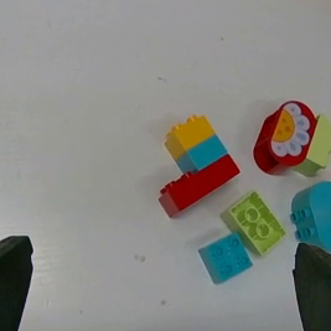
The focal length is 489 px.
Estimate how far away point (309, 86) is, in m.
0.477
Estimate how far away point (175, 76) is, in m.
0.437
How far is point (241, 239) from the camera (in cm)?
41.1
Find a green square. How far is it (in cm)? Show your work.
Pixel: (256, 222)
Opposite edges: (236, 202), (274, 247)
Apparent size = sqrt((274 - 236)^2 + (247 - 202)^2) = 59 px
Real size: about 4.9 cm
Distance = focal length * real size / apparent size = 489 * 4.9 / 59 = 40.6 cm
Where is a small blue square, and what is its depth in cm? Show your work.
Pixel: (224, 258)
Opposite edges: (206, 268), (244, 249)
Apparent size = sqrt((244 - 206)^2 + (268 - 249)^2) = 42 px
Real size: about 3.6 cm
Distance = focal length * real size / apparent size = 489 * 3.6 / 42 = 41.9 cm
